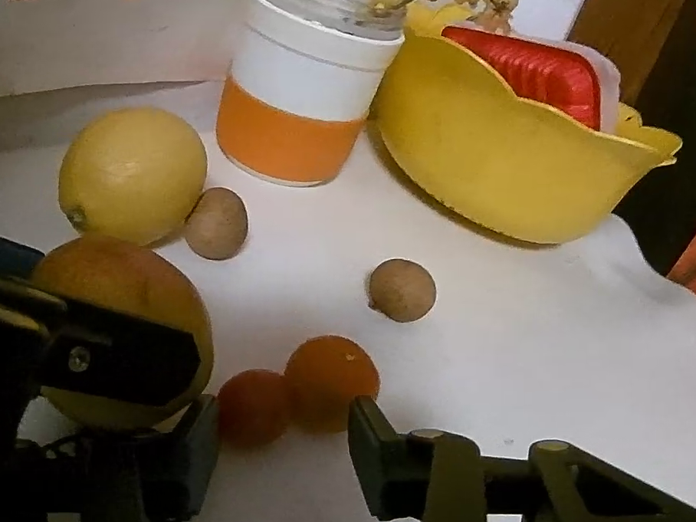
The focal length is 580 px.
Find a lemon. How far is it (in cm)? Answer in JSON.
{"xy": [132, 178], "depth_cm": 19.9}
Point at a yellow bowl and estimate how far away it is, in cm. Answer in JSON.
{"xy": [498, 157], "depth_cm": 28.2}
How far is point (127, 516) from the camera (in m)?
0.07
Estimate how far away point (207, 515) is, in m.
0.15
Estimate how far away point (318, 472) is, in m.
0.18
